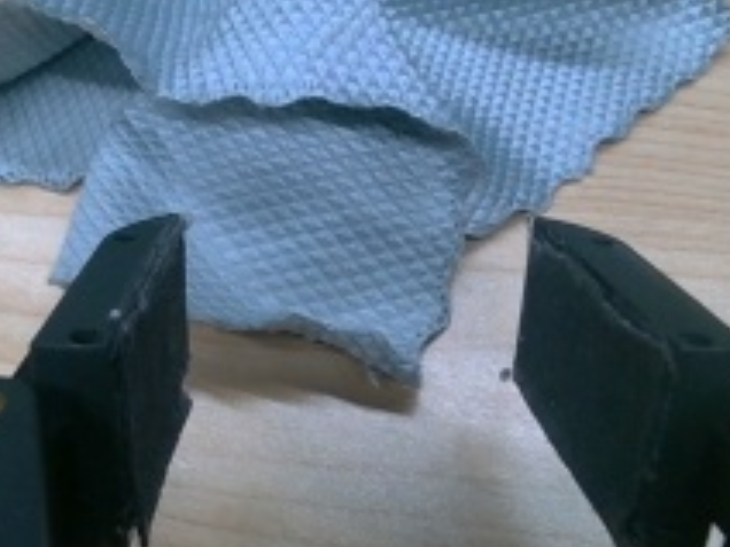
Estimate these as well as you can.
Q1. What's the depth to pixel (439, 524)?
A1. 12.1 centimetres.

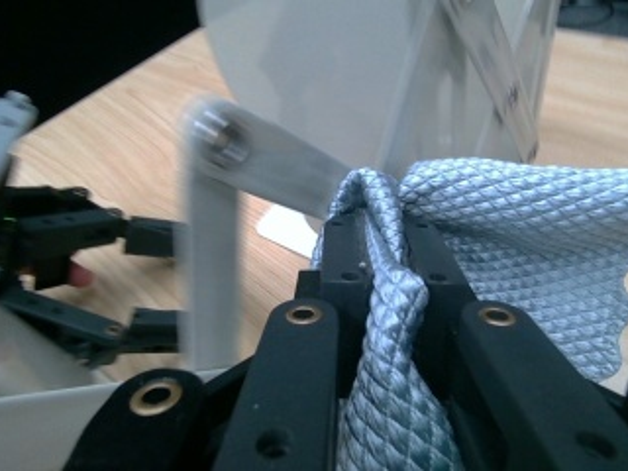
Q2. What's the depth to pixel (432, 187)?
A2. 10.7 centimetres.

